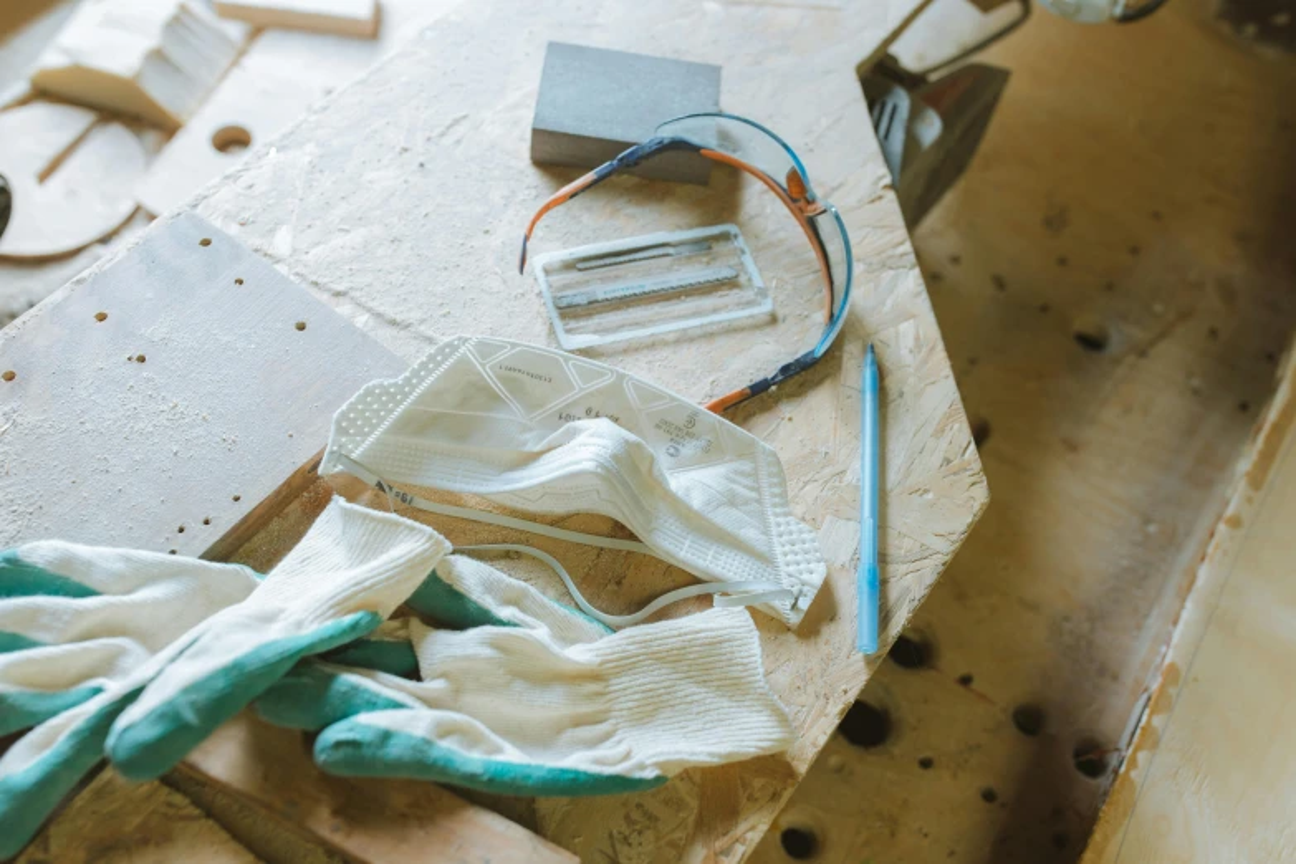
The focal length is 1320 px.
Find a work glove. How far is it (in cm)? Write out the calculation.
Location: (533, 694)
Endpoints: (265, 694), (772, 694)
Size in pixels = 772 − 265 = 507 px
Physical size ≈ 19.9 cm
Depth = focal length × physical size / size in pixels = 1320 × 19.9 / 507 = 51.8 cm
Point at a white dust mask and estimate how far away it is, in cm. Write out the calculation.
Location: (585, 465)
Endpoints: (361, 391), (818, 545)
Size in pixels = √((818 − 361)² + (545 − 391)²) = 482 px
Physical size ≈ 21.2 cm
Depth = focal length × physical size / size in pixels = 1320 × 21.2 / 482 = 58.1 cm
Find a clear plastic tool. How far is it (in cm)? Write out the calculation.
Location: (651, 285)
Endpoints: (545, 298), (758, 272)
Size in pixels = √((758 − 545)² + (298 − 272)²) = 215 px
Physical size ≈ 10.5 cm
Depth = focal length × physical size / size in pixels = 1320 × 10.5 / 215 = 64.5 cm
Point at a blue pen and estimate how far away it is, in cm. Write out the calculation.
Location: (866, 508)
Endpoints: (866, 651), (869, 343)
Size in pixels = √((869 − 866)² + (651 − 343)²) = 308 px
Physical size ≈ 13.7 cm
Depth = focal length × physical size / size in pixels = 1320 × 13.7 / 308 = 58.7 cm
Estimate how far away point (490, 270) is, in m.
0.635
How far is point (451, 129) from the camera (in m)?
0.676
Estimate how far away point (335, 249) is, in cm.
63.1
